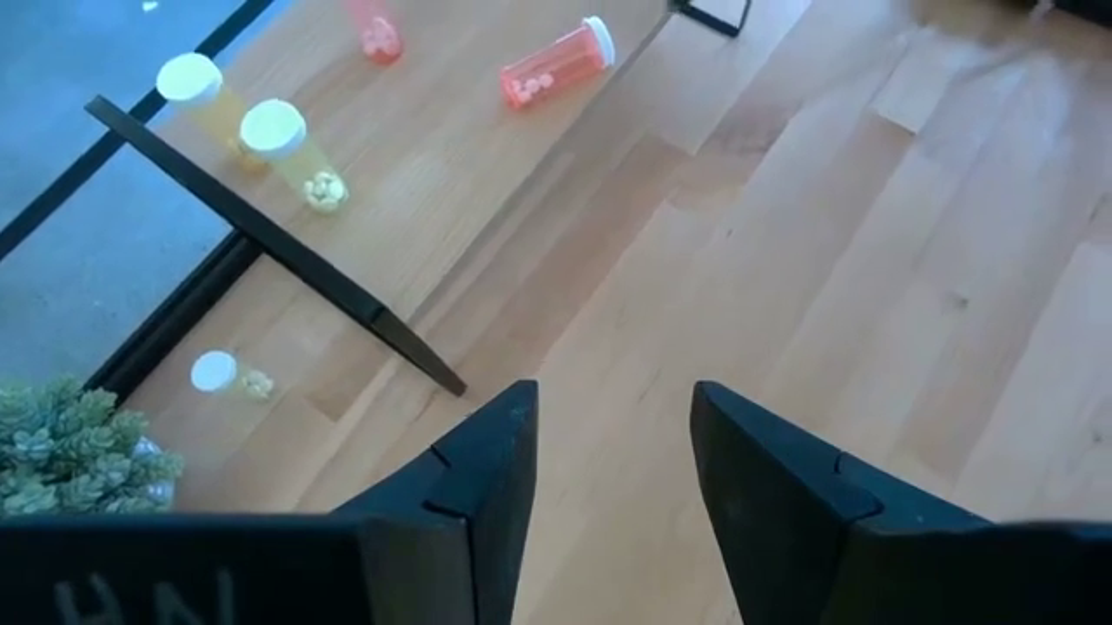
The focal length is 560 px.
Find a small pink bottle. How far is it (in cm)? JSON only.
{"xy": [577, 58], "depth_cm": 31.2}
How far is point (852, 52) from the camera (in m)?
0.504
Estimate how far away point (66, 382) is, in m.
0.358
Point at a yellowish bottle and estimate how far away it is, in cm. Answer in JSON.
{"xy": [275, 138], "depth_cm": 24.4}
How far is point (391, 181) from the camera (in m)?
0.303
